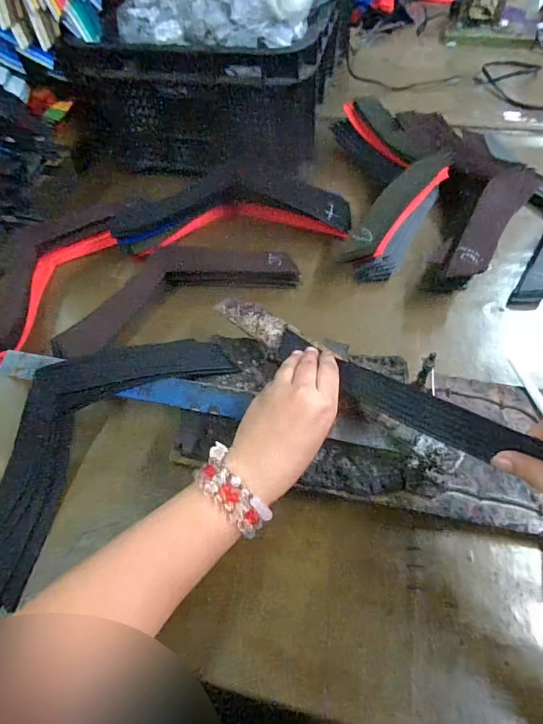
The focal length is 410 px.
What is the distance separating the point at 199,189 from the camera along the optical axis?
0.618 m

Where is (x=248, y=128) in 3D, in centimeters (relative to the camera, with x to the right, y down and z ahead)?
(-3.2, -32.7, 57.2)

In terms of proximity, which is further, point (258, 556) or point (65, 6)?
point (65, 6)

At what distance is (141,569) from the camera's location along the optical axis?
281 millimetres

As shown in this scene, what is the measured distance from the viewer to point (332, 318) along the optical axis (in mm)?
559

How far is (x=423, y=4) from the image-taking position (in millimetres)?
911

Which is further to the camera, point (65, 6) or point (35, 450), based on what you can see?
point (65, 6)

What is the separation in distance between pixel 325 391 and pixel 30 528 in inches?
12.53

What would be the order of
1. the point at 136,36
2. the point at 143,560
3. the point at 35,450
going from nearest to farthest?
the point at 143,560, the point at 35,450, the point at 136,36

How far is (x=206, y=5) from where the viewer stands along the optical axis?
50.4cm

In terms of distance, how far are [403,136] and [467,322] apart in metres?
0.321

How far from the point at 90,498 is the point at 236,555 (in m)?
0.165

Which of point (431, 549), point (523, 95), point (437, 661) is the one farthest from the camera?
point (523, 95)

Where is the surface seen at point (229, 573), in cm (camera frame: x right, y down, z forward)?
(-3.8, 19.3, 37.3)

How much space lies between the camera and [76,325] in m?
0.518

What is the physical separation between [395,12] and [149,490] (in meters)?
1.127

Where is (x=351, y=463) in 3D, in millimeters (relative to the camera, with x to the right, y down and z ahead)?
(75, 96, 384)

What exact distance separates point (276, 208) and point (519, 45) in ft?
2.271

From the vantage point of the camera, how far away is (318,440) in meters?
0.320

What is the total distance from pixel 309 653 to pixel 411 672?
0.083 meters

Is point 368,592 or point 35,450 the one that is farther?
point 35,450

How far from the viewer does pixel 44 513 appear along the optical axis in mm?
406

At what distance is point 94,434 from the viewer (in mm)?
442
